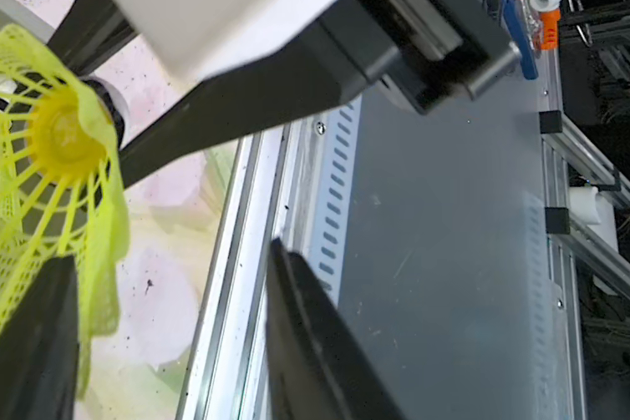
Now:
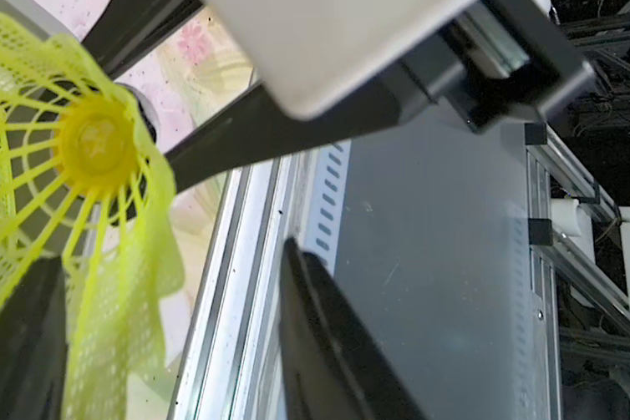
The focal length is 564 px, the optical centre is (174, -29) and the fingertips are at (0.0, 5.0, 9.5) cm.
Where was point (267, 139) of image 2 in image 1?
[219, 125]
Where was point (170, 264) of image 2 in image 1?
[124, 242]
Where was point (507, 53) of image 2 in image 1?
[441, 35]
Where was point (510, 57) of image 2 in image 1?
[444, 39]
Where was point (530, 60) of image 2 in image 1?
[463, 41]
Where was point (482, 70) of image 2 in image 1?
[423, 53]
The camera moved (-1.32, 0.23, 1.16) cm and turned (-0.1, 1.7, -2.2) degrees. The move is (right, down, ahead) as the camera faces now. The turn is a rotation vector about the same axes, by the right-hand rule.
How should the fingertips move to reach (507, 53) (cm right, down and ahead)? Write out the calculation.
Same point in image 1: (441, 35)
Lens distortion: small
Corrected for the turn = (441, 35) rotated by (0.1, -1.7, 2.2) degrees = (418, 43)
Disparity in x = 418 - 507 = -89 px
Pixels from centre = 418 - 174 = 244 px
Depth = (focal length × move right - pixels from centre × move ahead) / disparity = (564 × (-1.32) - 244 × 1.16) / (-89) = (-744.48 - 283.04) / (-89) = -1027.52 / (-89) = 11.5 cm
Right of the camera = (x - centre x) × depth / focal length = (507 - 174) × 11.5 / 564 = 6.8 cm
Down from the camera = (y - centre y) × depth / focal length = (53 - (-29)) × 11.5 / 564 = 1.7 cm
From the fingertips = (right, down, depth) - fingertips = (6.8, 1.7, 11.5) - (0.0, 5.0, 9.5) = (6.8, -3.3, 2.0) cm
Would the fingertips close on that exact spot? no
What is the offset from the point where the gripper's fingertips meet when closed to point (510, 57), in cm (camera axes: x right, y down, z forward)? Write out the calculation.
Same point in image 1: (444, 39)
Lens distortion: small
Corrected for the turn = (444, 39) rotated by (0.1, -1.7, 2.2) degrees = (421, 47)
Disparity in x = 421 - 510 = -89 px
Pixels from centre = 421 - 174 = 247 px
Depth = (focal length × move right - pixels from centre × move ahead) / disparity = (564 × (-1.32) - 247 × 1.16) / (-89) = (-744.48 - 286.52) / (-89) = -1031 / (-89) = 11.6 cm
Right of the camera = (x - centre x) × depth / focal length = (510 - 174) × 11.6 / 564 = 6.9 cm
Down from the camera = (y - centre y) × depth / focal length = (57 - (-29)) × 11.6 / 564 = 1.8 cm
From the fingertips = (right, down, depth) - fingertips = (6.9, 1.8, 11.6) - (0.0, 5.0, 9.5) = (6.9, -3.2, 2.1) cm
Would the fingertips close on that exact spot? no
